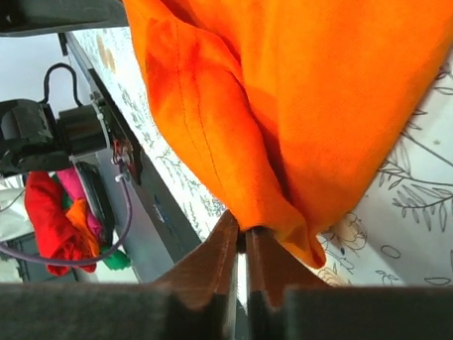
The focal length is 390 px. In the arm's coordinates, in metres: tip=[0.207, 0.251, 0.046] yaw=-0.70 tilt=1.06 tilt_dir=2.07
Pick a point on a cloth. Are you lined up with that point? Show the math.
Cloth: at (276, 27)
Going straight down, the gripper lands at: (312, 191)
Offset right in the image: about -0.011 m
Offset up in the image: about 0.067 m
Image right, in the arm's axes = (cos(yaw), sin(yaw)) = (cos(-0.70), sin(-0.70)) = (0.765, -0.644)
Image up, in the arm's axes = (-sin(yaw), cos(yaw)) = (0.644, 0.765)
Move = offset right * image right + offset up * image up = -0.011 * (0.765, -0.644) + 0.067 * (0.644, 0.765) = (0.035, 0.058) m
Goal = tip + move = (0.207, 0.251) + (0.035, 0.058) = (0.242, 0.309) m
Length of the move = sqrt(0.035^2 + 0.058^2) = 0.068 m
Lined up (within 0.02 m)? 0.068 >= 0.02, so no
